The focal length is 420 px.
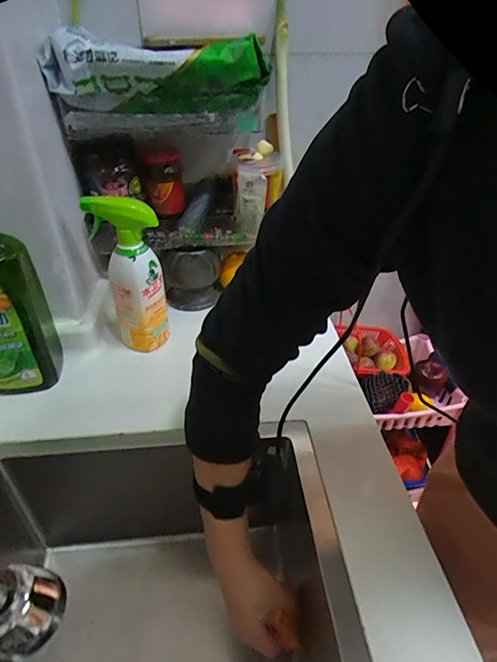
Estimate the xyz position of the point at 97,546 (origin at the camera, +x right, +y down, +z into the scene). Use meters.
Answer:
(-0.213, 0.304, 0.588)

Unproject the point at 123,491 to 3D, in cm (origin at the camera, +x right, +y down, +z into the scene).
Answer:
(-18.3, 23.4, 60.8)

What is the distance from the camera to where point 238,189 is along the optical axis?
0.66 meters

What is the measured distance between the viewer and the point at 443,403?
874 millimetres

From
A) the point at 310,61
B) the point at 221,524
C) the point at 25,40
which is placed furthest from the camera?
the point at 310,61

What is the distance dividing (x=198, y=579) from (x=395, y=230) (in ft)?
1.79

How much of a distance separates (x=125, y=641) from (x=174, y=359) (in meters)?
0.37

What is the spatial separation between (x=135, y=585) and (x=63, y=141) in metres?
0.62

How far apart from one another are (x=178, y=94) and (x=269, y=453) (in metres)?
0.47

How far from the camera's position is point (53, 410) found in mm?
560

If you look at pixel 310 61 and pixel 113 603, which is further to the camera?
pixel 310 61

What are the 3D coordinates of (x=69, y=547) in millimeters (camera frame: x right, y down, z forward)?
(-251, 303, 584)

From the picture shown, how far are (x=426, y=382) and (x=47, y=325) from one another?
712 millimetres

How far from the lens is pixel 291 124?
65.1 cm

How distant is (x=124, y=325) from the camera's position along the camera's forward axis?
624 millimetres

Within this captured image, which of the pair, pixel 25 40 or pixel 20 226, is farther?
pixel 20 226

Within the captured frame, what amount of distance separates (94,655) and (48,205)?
581mm

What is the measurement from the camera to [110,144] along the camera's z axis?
1.911 feet

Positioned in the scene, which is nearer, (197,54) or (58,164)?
(197,54)

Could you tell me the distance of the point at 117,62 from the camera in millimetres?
502

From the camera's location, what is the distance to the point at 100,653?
1.639 feet

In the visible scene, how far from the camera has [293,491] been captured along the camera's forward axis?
0.46 m

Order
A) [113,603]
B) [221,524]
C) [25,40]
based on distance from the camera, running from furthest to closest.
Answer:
[113,603] > [25,40] > [221,524]
